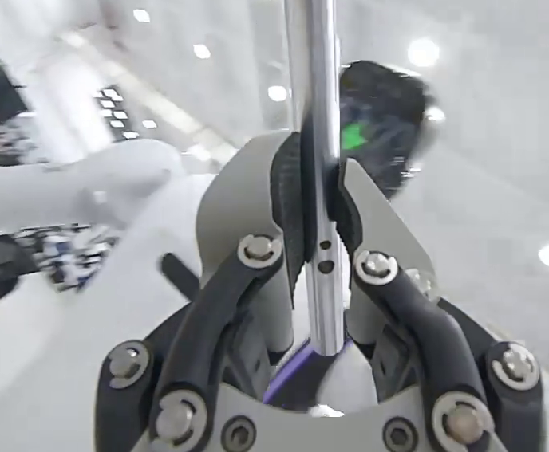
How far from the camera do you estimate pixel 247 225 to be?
0.10m

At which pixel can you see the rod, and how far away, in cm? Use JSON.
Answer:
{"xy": [309, 60], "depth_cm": 10.5}

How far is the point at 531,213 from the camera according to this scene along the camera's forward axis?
3.74m

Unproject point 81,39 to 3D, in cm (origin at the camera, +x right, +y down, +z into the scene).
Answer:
(-353.9, -338.6, 687.5)

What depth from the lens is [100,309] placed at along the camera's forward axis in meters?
0.40

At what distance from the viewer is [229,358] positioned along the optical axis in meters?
0.08

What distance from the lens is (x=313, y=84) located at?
108 mm

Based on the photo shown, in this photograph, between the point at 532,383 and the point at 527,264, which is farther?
the point at 527,264

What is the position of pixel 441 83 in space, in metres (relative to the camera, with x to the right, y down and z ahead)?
(1.719, -1.458, 3.628)

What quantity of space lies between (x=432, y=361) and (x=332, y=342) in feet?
0.28

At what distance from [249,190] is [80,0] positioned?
857.7 centimetres

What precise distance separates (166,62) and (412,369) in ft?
24.79

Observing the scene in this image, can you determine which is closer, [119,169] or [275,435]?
[275,435]

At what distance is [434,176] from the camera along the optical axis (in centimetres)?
439.1

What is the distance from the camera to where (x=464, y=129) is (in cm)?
374.5

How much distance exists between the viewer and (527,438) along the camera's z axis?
6.3 centimetres

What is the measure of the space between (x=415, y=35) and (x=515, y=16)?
0.98 m

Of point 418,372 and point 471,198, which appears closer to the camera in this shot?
point 418,372
